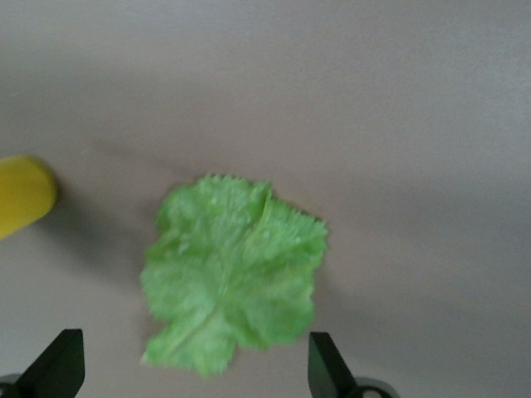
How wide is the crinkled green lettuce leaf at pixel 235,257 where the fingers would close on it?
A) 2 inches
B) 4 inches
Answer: B) 4 inches
